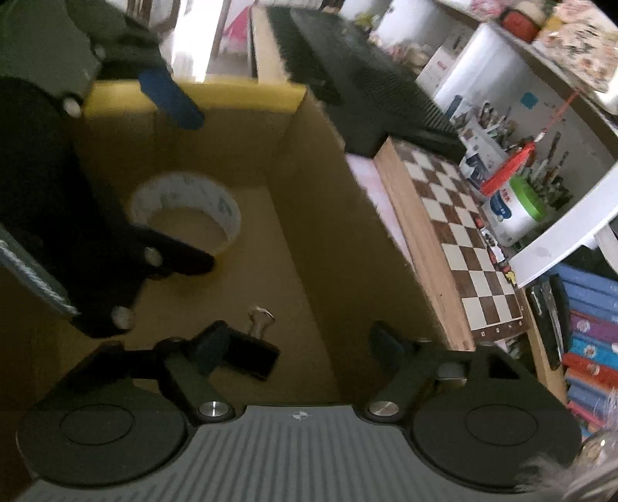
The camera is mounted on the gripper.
far object the surface at <237, 73> vs the surface at <524, 178>:
the surface at <237, 73>
greater camera distance (the surface at <485, 118>, the surface at <179, 115>):
the surface at <485, 118>
the surface at <221, 369> camera range:
18.4 centimeters
the surface at <466, 337> observed depth:
22.4 centimeters
